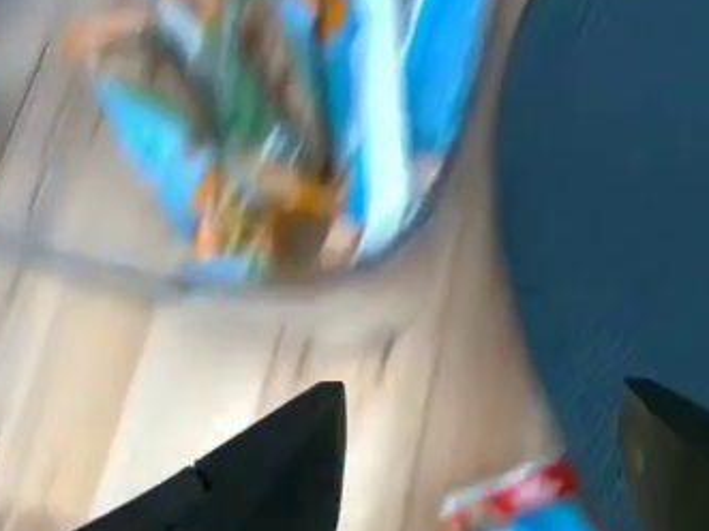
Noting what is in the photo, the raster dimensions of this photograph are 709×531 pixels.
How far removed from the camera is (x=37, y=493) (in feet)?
0.742

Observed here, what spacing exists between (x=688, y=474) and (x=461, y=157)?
175mm

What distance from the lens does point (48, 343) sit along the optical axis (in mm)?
242

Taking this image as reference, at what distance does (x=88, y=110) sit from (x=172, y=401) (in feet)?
0.379

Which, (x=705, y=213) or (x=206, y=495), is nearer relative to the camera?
(x=206, y=495)

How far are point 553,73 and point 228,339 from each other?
14.5 cm

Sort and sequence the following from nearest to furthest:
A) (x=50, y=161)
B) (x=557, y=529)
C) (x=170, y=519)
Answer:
(x=170, y=519) < (x=557, y=529) < (x=50, y=161)

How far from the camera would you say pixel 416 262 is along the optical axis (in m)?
0.233

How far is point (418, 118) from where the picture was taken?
23.1cm

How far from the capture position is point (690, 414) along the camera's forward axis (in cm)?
8.7

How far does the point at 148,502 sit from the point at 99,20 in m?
0.252

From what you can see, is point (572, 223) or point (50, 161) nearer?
point (572, 223)

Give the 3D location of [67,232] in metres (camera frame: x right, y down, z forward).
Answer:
(-0.100, -0.011, 0.254)

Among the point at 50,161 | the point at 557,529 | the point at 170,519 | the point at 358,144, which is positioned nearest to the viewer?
the point at 170,519

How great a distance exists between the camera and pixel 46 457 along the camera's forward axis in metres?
0.229

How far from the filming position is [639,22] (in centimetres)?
24.3

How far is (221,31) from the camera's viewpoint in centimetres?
23.5

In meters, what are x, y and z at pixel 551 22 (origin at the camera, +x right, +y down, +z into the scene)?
(0.071, -0.088, 0.247)

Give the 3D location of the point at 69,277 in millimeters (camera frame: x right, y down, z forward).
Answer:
(-97, 4, 248)

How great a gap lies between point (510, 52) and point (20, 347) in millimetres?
197

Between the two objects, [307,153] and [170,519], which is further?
[307,153]

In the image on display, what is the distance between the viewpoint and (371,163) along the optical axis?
0.216m

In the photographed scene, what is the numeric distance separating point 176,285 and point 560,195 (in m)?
0.133
